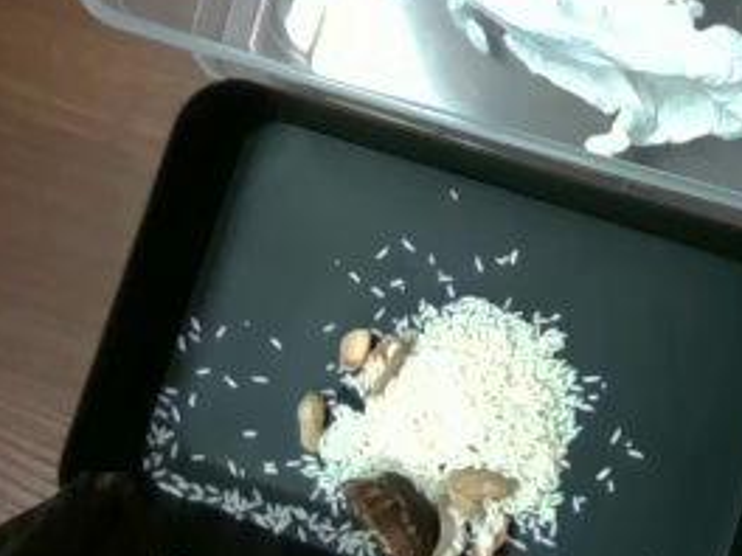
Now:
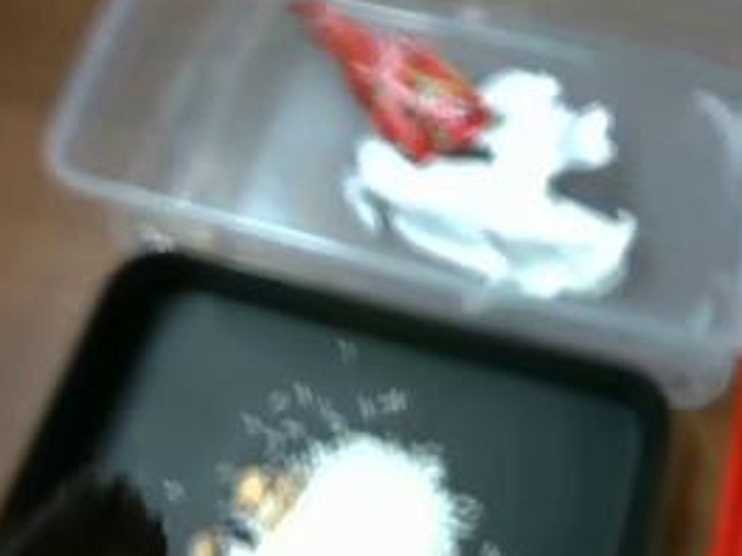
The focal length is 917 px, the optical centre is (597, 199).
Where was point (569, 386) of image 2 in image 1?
[714, 251]
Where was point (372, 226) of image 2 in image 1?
[481, 44]
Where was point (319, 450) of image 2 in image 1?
[430, 316]
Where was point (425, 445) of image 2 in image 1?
[544, 315]
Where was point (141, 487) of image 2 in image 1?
[244, 338]
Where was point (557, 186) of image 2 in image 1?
[708, 1]
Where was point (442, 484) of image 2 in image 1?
[561, 359]
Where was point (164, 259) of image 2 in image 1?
[246, 90]
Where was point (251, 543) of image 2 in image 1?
[360, 410]
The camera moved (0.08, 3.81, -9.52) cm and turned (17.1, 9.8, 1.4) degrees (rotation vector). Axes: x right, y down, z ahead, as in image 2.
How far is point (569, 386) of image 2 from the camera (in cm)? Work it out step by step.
Match in image 1: (714, 251)
Lens distortion: small
Corrected for the turn = (714, 251) rotated by (-17.1, -9.8, -1.4) degrees = (563, 537)
Disparity in y = 537 − 386 = 151 px
Pixels from centre = 537 − 199 = 338 px
Depth = (focal length × move down − pixels from centre × move ahead) / disparity = (917 × 3.81 − 338 × (-9.52)) / 151 = (3493.77 − (-3217.76)) / 151 = 6711.53 / 151 = 44.4 cm
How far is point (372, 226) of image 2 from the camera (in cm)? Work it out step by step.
Match in image 1: (481, 44)
Lens distortion: small
Corrected for the turn = (481, 44) rotated by (-17.1, -9.8, -1.4) degrees = (316, 325)
Disparity in y = 325 − 226 = 99 px
Pixels from centre = 325 − 199 = 126 px
Depth = (focal length × move down − pixels from centre × move ahead) / disparity = (917 × 3.81 − 126 × (-9.52)) / 99 = (3493.77 − (-1199.52)) / 99 = 4693.29 / 99 = 47.4 cm
